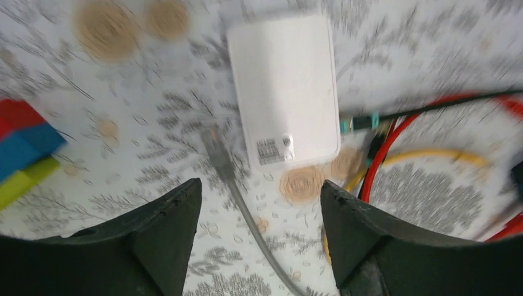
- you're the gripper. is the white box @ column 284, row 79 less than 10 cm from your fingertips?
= Yes
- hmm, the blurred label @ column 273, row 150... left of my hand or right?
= right
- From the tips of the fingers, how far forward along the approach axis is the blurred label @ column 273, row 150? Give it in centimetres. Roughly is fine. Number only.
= 4
